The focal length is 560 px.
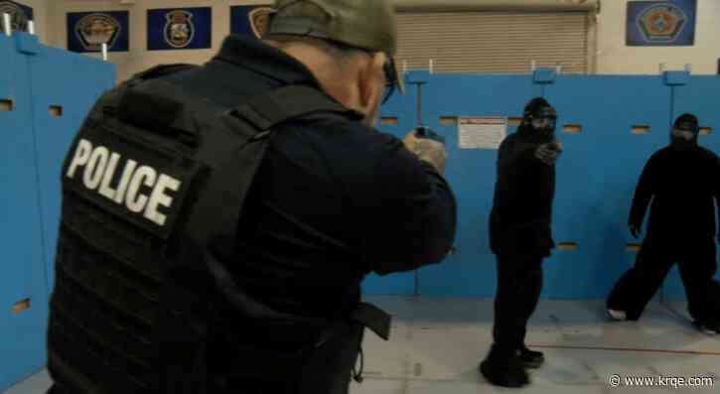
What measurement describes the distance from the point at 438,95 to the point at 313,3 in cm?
373

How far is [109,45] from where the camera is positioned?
249 inches

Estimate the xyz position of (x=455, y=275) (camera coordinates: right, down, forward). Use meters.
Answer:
(0.82, 0.67, 4.78)

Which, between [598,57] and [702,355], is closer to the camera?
[702,355]

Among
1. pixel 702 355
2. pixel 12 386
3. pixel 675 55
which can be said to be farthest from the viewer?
pixel 675 55

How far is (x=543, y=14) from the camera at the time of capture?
18.5 feet

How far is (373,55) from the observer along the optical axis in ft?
3.52

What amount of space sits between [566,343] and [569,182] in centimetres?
149

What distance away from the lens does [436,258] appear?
107cm

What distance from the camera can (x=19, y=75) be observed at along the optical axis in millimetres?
2963

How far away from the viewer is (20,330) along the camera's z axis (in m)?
3.04

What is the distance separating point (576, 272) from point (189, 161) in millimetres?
4458

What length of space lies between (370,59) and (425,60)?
488 centimetres

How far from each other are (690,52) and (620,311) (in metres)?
3.06

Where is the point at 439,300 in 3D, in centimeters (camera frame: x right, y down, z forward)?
(68, 88, 473)

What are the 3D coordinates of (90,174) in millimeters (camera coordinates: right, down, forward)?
(-485, -41, 1001)

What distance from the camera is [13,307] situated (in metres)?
3.01

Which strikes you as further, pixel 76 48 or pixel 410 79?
pixel 76 48

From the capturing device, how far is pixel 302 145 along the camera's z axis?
34.1 inches

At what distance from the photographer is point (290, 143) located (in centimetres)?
87

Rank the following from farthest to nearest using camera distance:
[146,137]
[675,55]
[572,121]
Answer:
[675,55] > [572,121] > [146,137]

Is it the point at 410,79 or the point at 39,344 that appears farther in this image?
the point at 410,79

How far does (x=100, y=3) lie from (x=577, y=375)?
6127 mm
